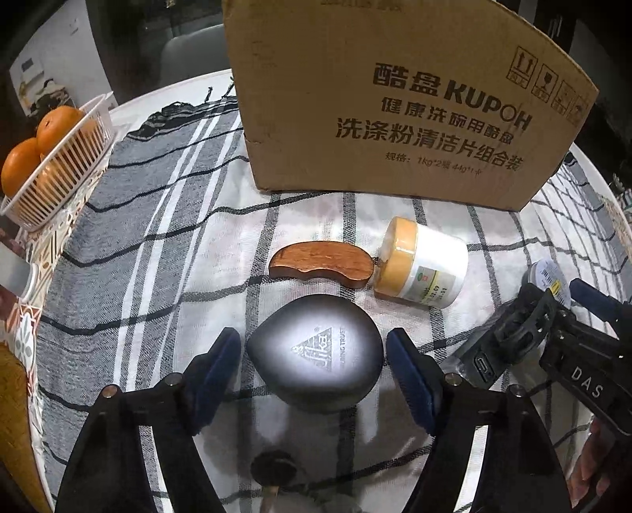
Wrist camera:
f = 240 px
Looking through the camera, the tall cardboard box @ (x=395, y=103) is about 0.09 m away.
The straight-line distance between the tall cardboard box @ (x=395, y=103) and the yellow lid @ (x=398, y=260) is 0.08 m.
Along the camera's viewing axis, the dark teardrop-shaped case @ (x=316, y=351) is 0.09 m out.
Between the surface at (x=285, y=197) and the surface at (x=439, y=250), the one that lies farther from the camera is the surface at (x=285, y=197).
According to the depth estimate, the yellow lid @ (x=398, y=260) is 0.10 m from the camera.
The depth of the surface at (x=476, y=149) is 0.11 m.
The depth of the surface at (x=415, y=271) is 0.10 m.
